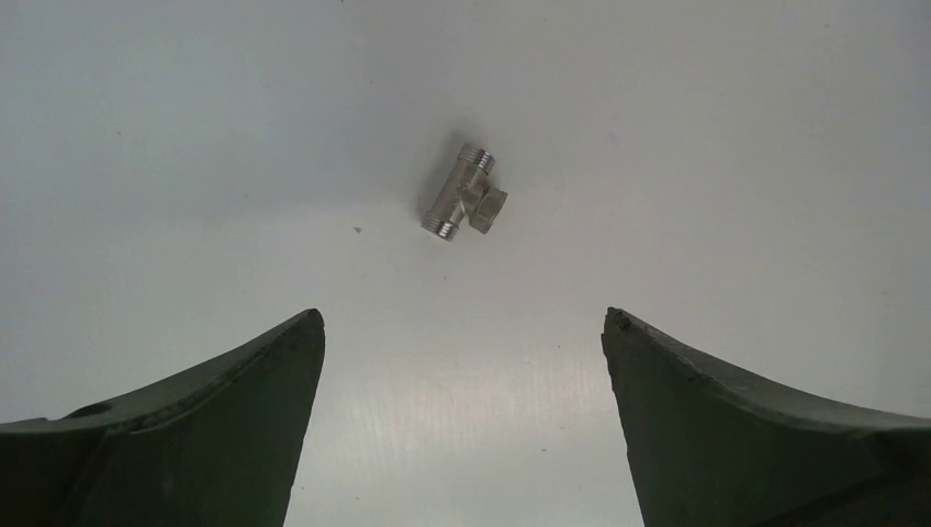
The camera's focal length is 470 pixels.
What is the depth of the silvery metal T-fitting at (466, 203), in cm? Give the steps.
Real span ~ 5.1 cm
Edges: (447, 240), (492, 157)
Apparent span = sqrt((492 - 447)**2 + (240 - 157)**2) = 94 px
Distance = focal length * real span / apparent span = 470 * 5.1 / 94 = 25.5 cm
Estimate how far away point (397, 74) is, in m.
0.26
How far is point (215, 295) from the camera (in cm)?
25.2
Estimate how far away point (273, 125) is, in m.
0.25
